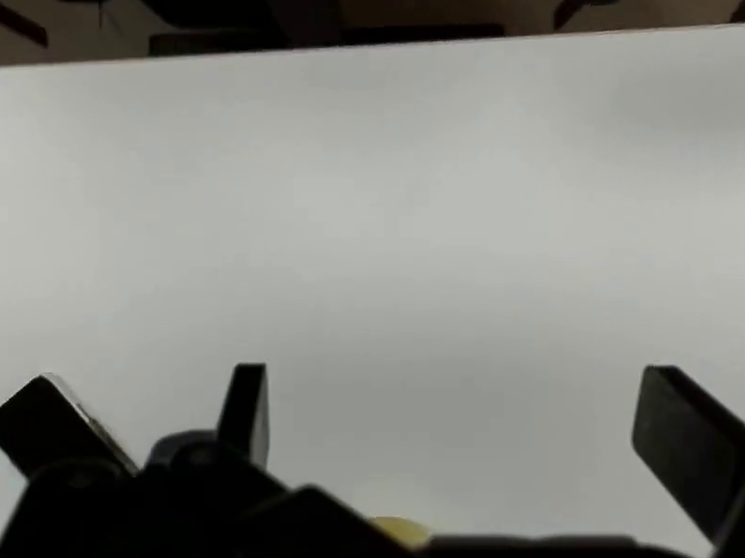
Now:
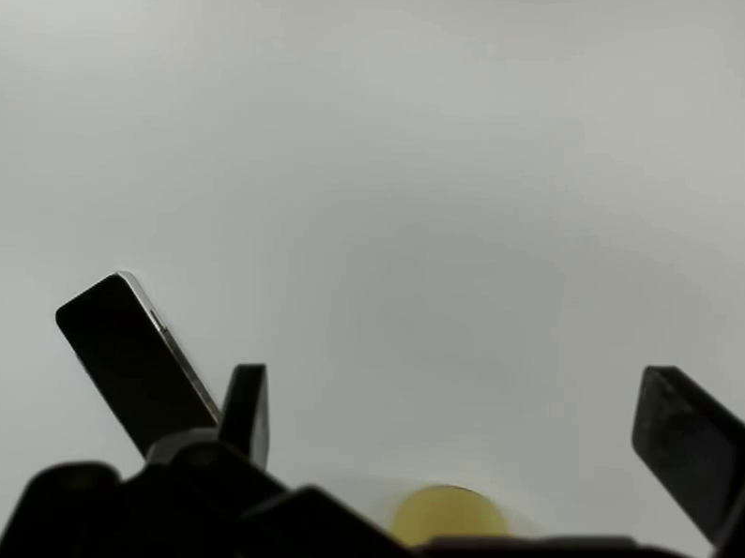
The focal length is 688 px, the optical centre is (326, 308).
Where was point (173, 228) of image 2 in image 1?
[88, 323]
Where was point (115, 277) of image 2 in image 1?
[40, 378]
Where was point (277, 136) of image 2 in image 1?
[173, 227]
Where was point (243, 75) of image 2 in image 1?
[135, 179]
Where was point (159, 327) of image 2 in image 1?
[86, 418]
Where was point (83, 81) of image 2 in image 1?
out of view
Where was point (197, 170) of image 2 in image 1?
[105, 267]
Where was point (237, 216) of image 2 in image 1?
[147, 302]
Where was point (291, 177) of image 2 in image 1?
[191, 261]
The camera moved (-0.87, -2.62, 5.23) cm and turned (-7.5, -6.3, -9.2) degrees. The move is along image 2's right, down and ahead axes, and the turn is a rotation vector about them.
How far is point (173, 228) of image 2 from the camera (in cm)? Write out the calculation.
Same point in image 1: (88, 323)
Lens distortion: small
Without the rotation = (88, 323) rotated by (7.5, 6.3, 9.2) degrees = (176, 202)
Parallax in y = 202 - 228 = -26 px
Pixels from centre = 202 - 308 = -106 px
Depth = (focal length × move down - pixels from centre × move ahead) / parallax = (688 × (-2.62) - (-106) × 5.23) / (-26) = (-1802.56 - (-554.38)) / (-26) = -1248.18 / (-26) = 48.0 cm
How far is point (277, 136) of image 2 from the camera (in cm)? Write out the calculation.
Same point in image 1: (173, 227)
Lens distortion: small
Without the rotation = (173, 227) rotated by (7.5, 6.3, 9.2) degrees = (270, 118)
Parallax in y = 118 - 136 = -18 px
Pixels from centre = 118 - 308 = -190 px
Depth = (focal length × move down - pixels from centre × move ahead) / parallax = (688 × (-2.62) - (-190) × 5.23) / (-18) = (-1802.56 - (-993.7)) / (-18) = -808.86 / (-18) = 44.9 cm
